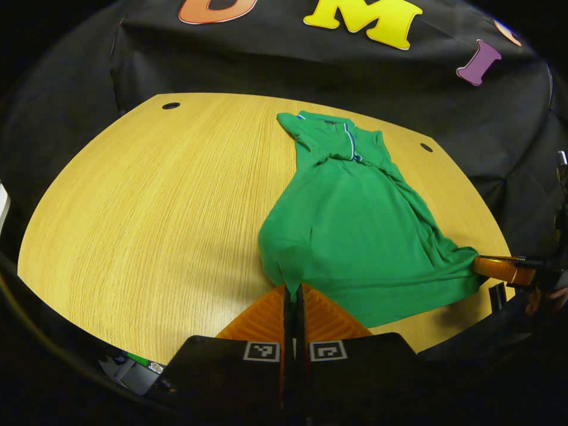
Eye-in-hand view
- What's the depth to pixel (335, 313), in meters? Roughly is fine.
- 0.10 meters
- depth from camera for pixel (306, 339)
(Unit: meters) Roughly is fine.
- 0.07 meters
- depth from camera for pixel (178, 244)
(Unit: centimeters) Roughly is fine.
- 18 centimeters
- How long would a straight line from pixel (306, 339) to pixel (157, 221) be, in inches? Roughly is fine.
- 8 inches
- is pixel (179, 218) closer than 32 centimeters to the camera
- yes
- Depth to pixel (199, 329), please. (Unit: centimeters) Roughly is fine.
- 13 centimeters
